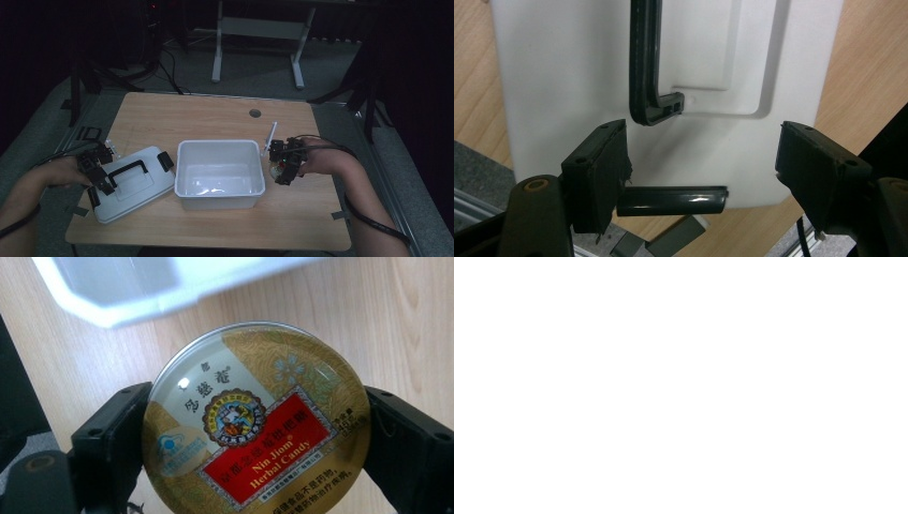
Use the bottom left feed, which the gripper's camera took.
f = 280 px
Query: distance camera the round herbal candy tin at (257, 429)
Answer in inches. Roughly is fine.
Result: 3 inches
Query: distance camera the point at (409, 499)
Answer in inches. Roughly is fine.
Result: 3 inches
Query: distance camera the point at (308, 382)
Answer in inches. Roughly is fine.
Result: 3 inches
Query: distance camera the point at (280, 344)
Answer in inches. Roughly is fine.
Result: 3 inches
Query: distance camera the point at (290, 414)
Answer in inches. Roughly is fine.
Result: 3 inches
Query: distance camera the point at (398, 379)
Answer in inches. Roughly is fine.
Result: 11 inches
